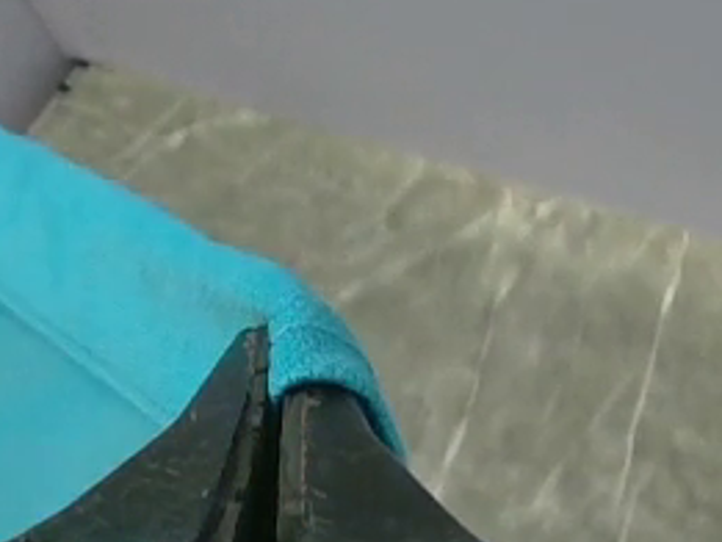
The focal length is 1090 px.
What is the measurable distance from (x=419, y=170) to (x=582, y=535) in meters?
0.282

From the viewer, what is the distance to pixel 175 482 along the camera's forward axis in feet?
0.296

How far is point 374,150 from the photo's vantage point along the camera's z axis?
0.791 meters

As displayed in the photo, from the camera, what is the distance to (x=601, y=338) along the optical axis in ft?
2.170

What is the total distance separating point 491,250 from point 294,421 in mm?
618

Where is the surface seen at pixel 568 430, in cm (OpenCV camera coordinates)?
(11.9, 9.1, 63.8)

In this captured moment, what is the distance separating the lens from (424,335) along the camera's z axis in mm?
699

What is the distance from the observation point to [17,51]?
94.0 centimetres

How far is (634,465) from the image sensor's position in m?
0.615

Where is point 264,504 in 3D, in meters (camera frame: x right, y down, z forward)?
(-0.008, 0.020, 0.094)

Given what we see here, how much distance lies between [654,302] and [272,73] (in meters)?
0.322

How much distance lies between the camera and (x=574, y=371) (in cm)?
65.5

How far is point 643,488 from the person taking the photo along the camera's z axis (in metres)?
0.607

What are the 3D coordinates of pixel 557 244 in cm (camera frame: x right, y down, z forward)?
(12.6, -1.8, 70.5)

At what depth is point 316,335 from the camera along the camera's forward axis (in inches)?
5.44

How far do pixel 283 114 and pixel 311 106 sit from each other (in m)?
0.040
